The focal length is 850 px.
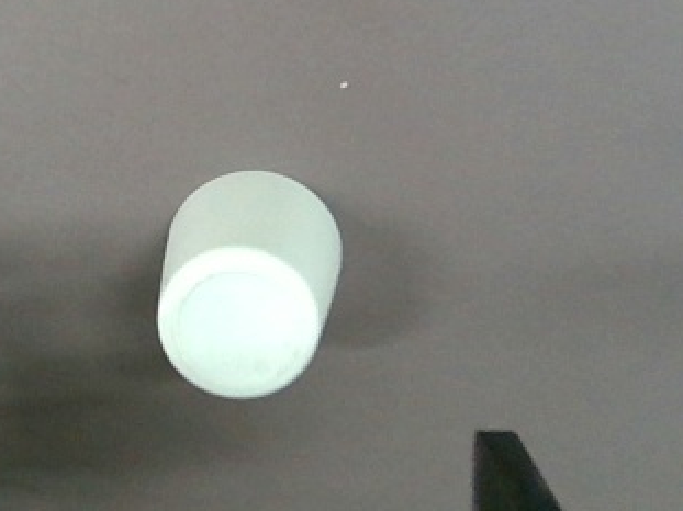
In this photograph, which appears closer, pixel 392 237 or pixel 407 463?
pixel 392 237

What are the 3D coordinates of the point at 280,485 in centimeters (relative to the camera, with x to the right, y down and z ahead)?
(-3.0, 10.8, 41.2)

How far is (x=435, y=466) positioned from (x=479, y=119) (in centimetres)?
16.4

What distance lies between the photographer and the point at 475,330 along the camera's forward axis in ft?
1.286

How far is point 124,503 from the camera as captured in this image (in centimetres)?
41.1

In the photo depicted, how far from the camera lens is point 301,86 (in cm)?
35.3

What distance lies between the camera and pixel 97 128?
1.161ft

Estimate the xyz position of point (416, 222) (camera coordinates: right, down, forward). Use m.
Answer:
(0.032, -0.015, 0.375)

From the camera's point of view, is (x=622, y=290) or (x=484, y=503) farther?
(x=622, y=290)

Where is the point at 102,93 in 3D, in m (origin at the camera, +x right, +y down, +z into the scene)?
(-0.102, -0.069, 0.349)

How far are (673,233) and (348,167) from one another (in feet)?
0.472

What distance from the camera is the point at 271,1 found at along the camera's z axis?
1.119 ft

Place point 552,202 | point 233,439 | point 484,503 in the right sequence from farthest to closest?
point 233,439 → point 552,202 → point 484,503

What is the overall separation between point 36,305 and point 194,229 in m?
0.105

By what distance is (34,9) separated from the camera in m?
0.336

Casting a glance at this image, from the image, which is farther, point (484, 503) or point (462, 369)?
point (462, 369)

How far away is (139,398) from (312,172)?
0.133 metres

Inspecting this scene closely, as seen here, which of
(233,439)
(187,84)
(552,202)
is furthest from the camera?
(233,439)

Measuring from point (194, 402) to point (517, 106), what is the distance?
7.72 inches

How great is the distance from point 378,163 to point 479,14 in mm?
75

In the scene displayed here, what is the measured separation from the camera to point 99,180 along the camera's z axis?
0.361 metres

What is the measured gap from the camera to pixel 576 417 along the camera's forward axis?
0.408m

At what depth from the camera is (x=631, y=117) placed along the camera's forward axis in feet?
1.196
